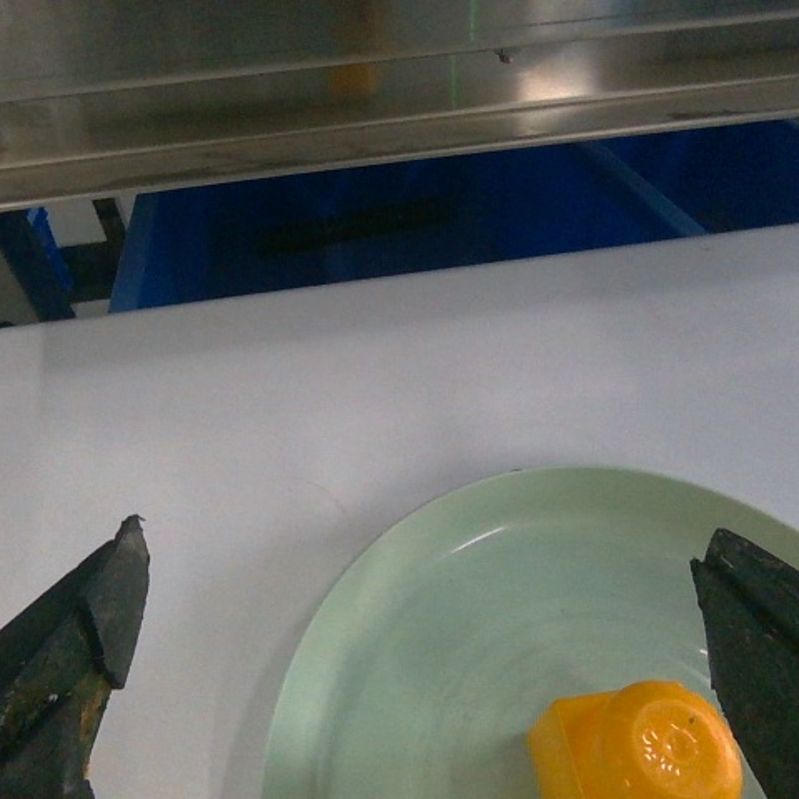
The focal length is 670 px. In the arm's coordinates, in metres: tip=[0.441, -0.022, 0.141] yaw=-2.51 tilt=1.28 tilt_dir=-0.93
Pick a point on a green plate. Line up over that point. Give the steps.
Green plate: at (530, 590)
Spot straight below the gripper: (411, 761)
Gap right in the picture ~ 0.038 m
Gap up in the picture ~ 0.045 m
Picture right, in the arm's axes = (cos(yaw), sin(yaw)) = (cos(-2.51), sin(-2.51)) = (-0.807, -0.590)
Picture up, in the arm's axes = (-sin(yaw), cos(yaw)) = (0.590, -0.807)
Move = gap right * picture right + gap up * picture up = 0.038 * (-0.807, -0.590) + 0.045 * (0.590, -0.807) = (-0.004, -0.059) m
New position = tip + move = (0.441, -0.022) + (-0.004, -0.059) = (0.437, -0.081) m
Length of the move = sqrt((-0.004)**2 + (-0.059)**2) = 0.059 m
Lined up before the move (within 0.02 m)? 0.059 >= 0.02, so no
